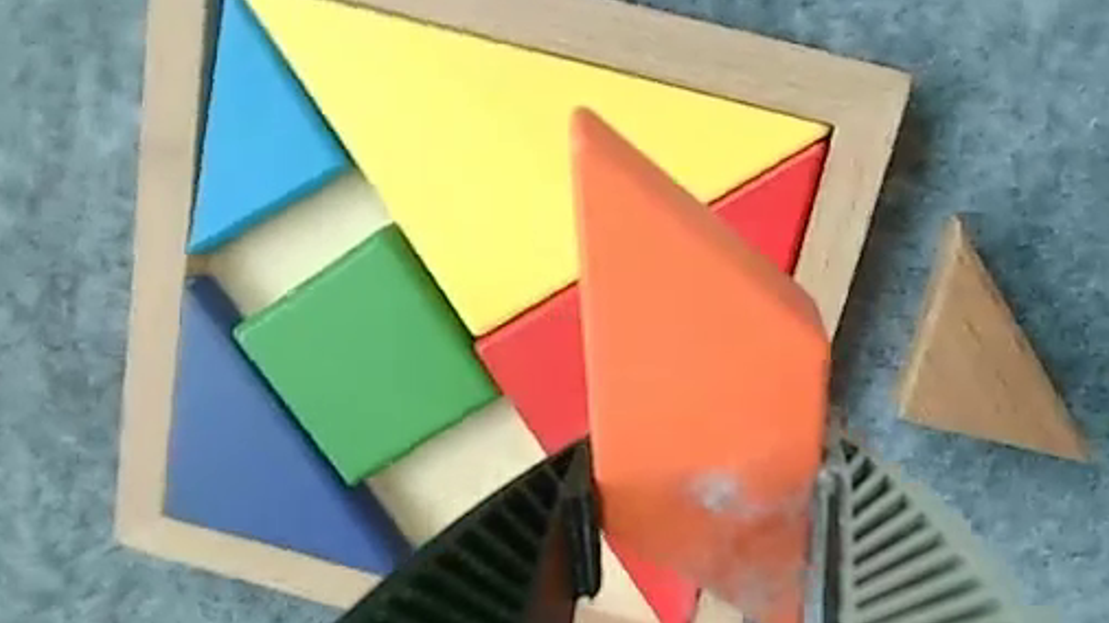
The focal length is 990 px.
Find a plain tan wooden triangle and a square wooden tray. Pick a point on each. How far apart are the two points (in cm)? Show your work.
Plain tan wooden triangle: pixel (982, 374), depth ~ 16.2 cm
Square wooden tray: pixel (544, 12), depth ~ 15.2 cm
Difference in the image plane ~ 9.0 cm
Depth difference = 16.2 - 15.2 = 1.0 cm
Total distance = sqrt(difference in the image plane**2 + depth difference**2) = sqrt(9.0**2 + 1.0**2) = 9.1 cm
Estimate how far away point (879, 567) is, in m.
0.100
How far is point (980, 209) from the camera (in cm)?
16.3
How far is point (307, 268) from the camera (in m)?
0.173
